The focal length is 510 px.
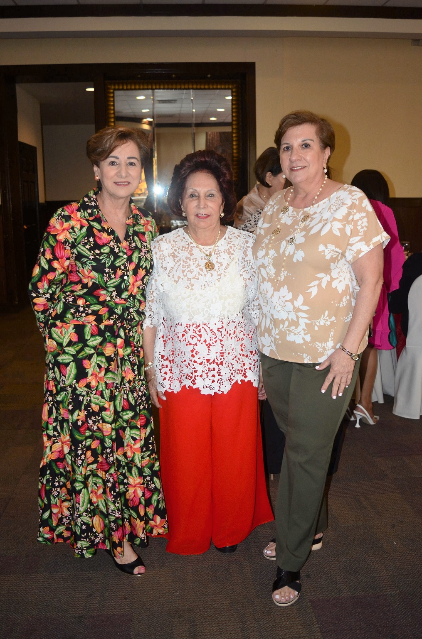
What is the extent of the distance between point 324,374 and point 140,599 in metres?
1.11

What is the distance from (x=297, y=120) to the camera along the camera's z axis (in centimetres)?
182

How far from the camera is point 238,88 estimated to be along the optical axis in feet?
21.8

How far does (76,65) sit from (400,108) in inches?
162

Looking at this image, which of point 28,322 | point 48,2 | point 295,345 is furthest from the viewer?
point 28,322

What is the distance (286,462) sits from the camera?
193 centimetres

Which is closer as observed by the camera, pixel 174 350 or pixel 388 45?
pixel 174 350

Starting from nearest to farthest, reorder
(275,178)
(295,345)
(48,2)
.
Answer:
(295,345)
(275,178)
(48,2)

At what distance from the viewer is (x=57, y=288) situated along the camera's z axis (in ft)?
6.27

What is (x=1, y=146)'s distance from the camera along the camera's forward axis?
272 inches

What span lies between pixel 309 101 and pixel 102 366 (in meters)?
5.69

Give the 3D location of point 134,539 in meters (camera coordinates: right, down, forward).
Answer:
(-0.32, 0.92, 2.14)

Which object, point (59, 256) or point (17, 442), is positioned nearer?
point (59, 256)

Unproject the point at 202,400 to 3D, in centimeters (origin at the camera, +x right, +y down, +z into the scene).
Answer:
(-3, 32, 206)

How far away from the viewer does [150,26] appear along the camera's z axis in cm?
585

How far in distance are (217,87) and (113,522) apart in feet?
19.6

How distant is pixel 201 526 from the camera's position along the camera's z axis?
86.8 inches

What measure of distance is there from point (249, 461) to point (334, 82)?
576cm

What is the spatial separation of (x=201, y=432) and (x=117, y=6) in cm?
546

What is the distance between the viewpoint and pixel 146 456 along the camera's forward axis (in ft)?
6.92

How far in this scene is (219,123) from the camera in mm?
6770

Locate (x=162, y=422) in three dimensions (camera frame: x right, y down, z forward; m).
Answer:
(-0.21, 0.44, 2.19)

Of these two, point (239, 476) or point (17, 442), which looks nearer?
point (239, 476)
